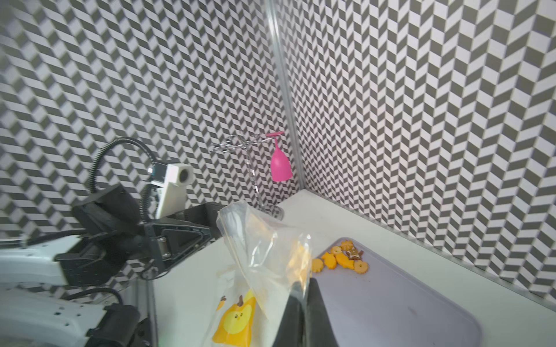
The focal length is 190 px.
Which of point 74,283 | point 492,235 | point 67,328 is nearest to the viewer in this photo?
point 74,283

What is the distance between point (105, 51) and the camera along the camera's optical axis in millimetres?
503

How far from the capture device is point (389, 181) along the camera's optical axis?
1.946 ft

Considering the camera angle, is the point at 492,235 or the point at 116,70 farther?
the point at 116,70

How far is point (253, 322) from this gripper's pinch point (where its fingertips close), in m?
0.464

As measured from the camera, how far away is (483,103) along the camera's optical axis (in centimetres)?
37.0

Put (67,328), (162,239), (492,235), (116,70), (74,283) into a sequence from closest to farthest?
(162,239)
(74,283)
(67,328)
(492,235)
(116,70)

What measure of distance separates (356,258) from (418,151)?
32.4cm

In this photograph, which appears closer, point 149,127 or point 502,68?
point 502,68

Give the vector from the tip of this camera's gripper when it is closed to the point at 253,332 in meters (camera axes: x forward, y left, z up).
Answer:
(0.353, 0.069, -0.282)

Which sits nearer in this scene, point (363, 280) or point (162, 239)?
point (162, 239)

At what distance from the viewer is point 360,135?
0.614m

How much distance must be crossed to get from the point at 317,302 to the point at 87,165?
0.730m

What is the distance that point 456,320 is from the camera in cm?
42.0

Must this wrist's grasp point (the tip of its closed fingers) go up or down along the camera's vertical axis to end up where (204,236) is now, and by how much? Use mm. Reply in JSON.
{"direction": "down", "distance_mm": 29}

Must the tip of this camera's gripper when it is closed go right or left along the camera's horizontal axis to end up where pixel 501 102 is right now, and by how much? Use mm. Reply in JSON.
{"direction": "right", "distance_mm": 393}

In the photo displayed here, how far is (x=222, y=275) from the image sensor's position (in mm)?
613

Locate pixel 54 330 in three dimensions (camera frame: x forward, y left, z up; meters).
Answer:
(0.329, 0.387, -0.240)

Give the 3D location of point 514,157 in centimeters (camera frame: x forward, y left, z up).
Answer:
(36.7, -43.7, 3.7)

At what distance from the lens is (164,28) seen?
55.8cm

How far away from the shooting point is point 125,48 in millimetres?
522

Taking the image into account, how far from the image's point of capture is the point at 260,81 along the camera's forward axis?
0.769 metres

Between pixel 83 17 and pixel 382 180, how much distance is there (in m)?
0.881

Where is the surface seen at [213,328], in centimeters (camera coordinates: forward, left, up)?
(48.2, 17.2, -34.9)

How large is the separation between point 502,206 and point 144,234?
0.679 meters

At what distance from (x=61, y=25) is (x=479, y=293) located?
1.143 meters

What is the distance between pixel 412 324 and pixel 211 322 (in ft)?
1.559
